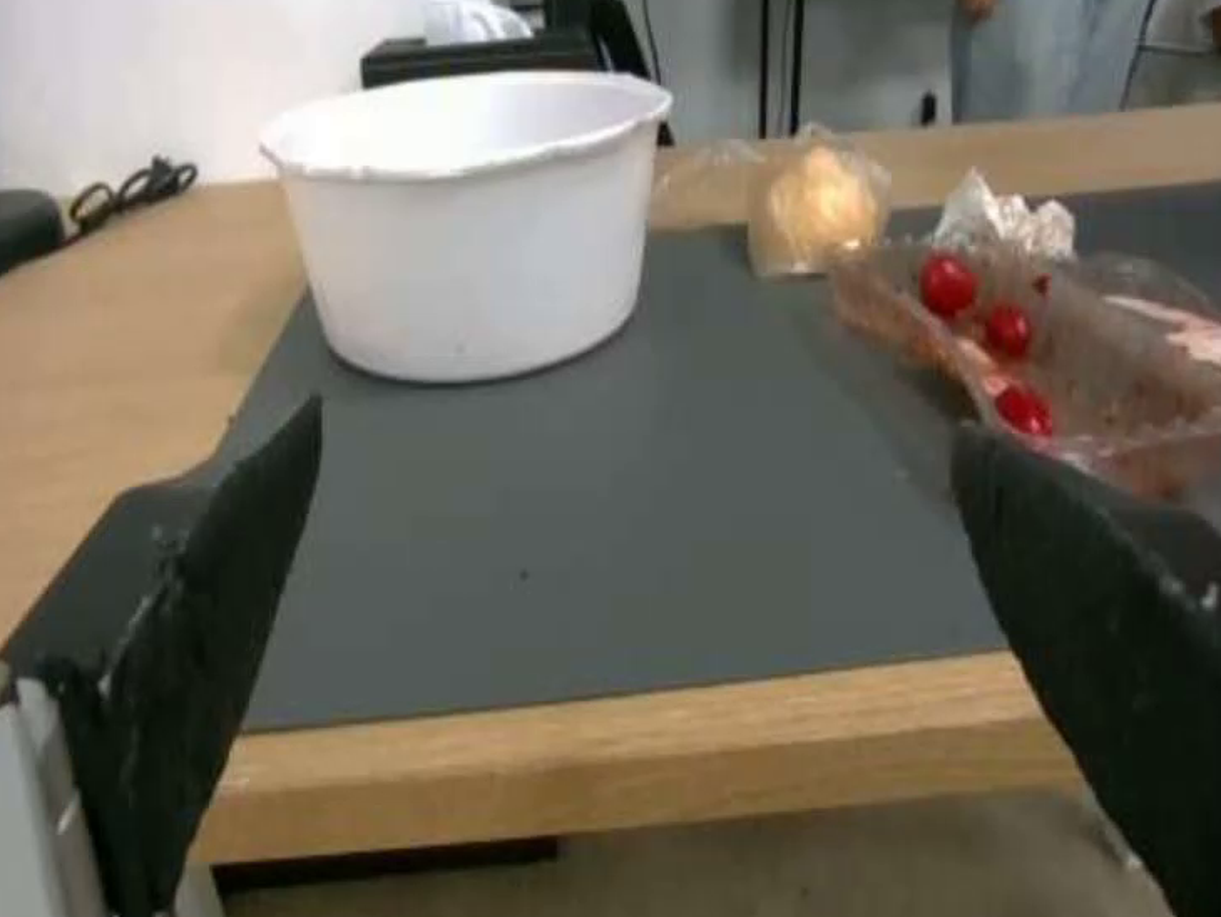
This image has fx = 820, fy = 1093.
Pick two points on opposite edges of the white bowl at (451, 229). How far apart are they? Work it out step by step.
True size ≈ 18.0 cm
Opposite edges: (301, 246), (647, 208)
Apparent size = sqrt((647 - 301)^2 + (246 - 208)^2) = 348 px
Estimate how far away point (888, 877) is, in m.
1.139
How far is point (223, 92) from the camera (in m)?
0.803
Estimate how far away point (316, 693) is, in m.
0.267
